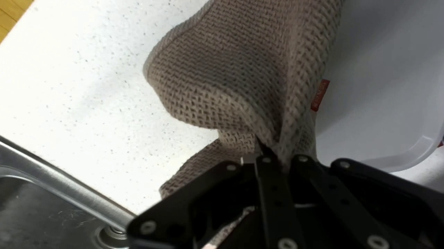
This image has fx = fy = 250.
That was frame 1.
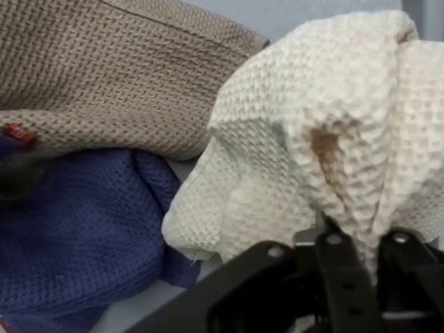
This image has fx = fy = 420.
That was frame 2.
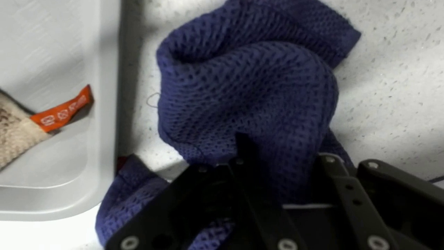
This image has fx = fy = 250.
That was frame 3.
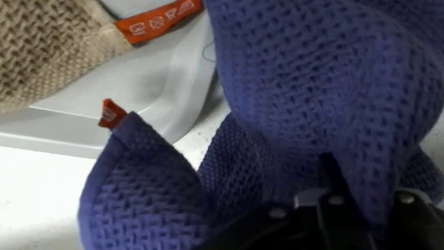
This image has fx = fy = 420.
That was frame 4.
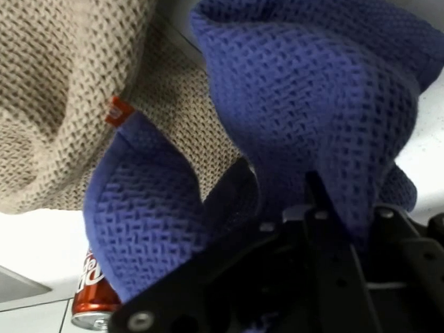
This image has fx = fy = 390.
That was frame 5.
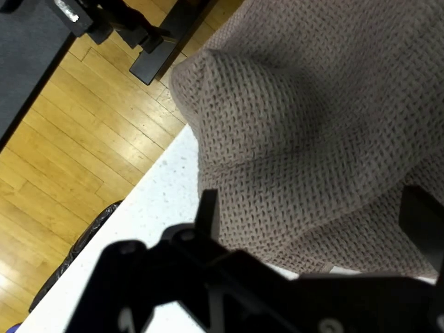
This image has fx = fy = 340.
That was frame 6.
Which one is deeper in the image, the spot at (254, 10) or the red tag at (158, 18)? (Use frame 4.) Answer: red tag at (158, 18)
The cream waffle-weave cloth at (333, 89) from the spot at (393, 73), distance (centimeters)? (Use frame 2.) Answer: 2.0
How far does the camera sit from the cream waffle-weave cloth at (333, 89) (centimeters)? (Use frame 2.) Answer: 12.3
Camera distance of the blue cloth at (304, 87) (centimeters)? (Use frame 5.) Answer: 13.9
